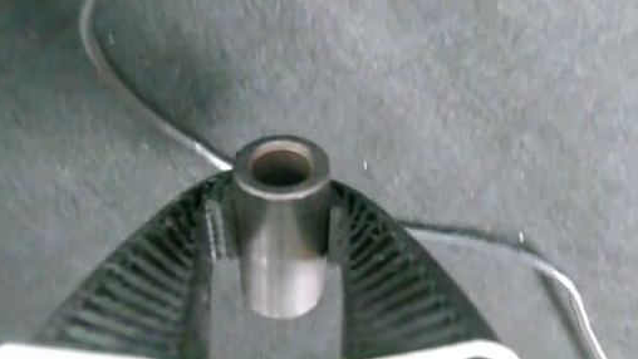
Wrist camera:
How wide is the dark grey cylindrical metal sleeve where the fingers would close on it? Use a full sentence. The estimated width of the dark grey cylindrical metal sleeve is 0.019 meters.
